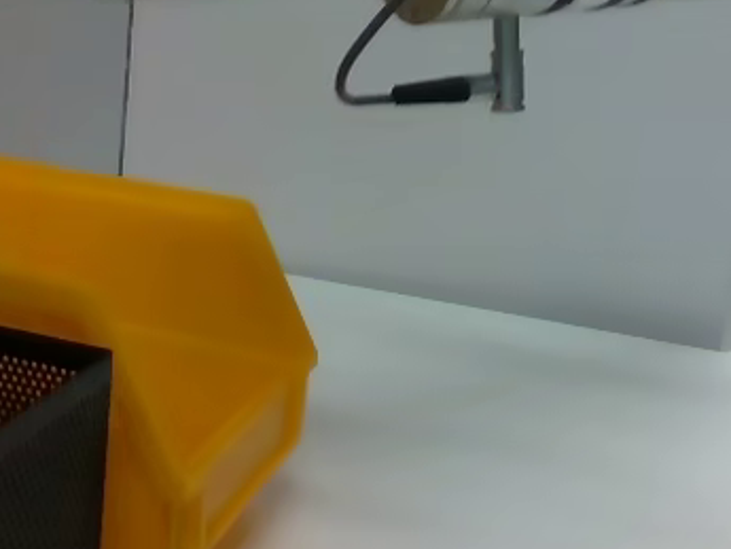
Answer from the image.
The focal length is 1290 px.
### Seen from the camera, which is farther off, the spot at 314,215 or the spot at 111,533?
The spot at 314,215

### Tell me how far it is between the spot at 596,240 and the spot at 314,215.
Around 18.3 centimeters

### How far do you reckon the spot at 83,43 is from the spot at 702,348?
Around 41.9 centimeters

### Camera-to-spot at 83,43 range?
Around 77.0 centimeters

